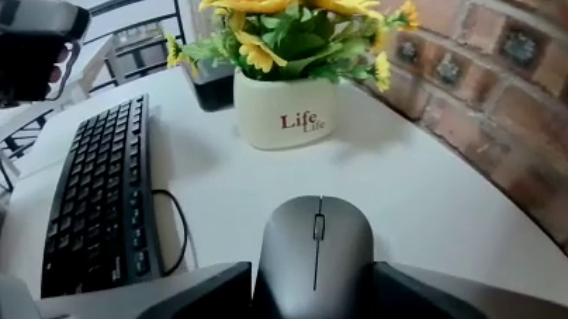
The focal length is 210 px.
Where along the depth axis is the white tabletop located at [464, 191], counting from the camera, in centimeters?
Approx. 20.0 cm.
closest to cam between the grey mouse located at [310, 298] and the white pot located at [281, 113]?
The grey mouse.
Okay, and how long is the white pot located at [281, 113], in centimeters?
Approx. 11.0 cm.
